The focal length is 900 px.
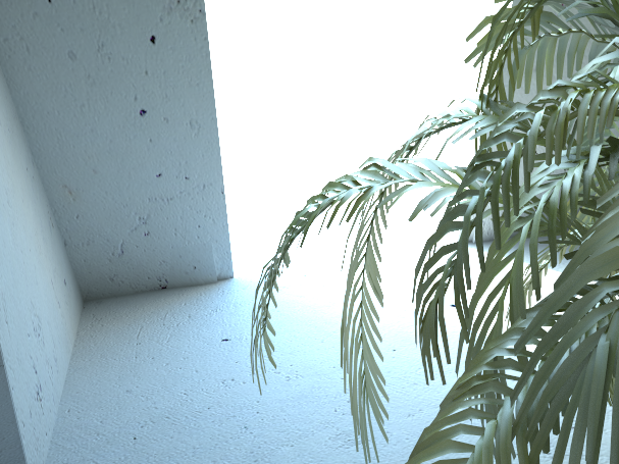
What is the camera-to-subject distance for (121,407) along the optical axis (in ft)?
6.19

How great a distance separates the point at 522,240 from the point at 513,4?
3.68ft

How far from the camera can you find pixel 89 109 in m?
1.98

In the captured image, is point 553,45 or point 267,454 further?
point 267,454

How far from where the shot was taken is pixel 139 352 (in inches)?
84.7

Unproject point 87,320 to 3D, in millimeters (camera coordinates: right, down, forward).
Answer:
(-583, 233, 2392)

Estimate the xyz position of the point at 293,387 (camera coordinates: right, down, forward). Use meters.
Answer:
(-0.03, 0.32, 1.89)

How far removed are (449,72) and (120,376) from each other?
3.95 ft

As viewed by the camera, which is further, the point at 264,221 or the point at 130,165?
the point at 264,221

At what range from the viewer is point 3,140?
5.78 feet

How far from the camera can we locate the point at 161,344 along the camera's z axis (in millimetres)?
2184

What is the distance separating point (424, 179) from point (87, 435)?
99 cm

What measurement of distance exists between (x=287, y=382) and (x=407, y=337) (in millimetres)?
323

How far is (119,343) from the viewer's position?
87.4 inches

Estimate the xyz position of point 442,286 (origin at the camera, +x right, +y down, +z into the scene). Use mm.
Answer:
(132, 54, 899)

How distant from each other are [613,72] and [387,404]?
0.95 m

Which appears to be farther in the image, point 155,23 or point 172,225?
point 172,225

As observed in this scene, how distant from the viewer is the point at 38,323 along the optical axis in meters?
1.83

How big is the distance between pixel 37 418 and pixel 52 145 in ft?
2.14

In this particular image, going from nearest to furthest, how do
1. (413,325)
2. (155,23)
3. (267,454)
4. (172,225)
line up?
(267,454) < (155,23) < (413,325) < (172,225)

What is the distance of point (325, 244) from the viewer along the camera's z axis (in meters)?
2.73

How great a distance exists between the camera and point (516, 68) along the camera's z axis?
1384mm

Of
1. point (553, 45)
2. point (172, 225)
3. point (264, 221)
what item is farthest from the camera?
point (264, 221)
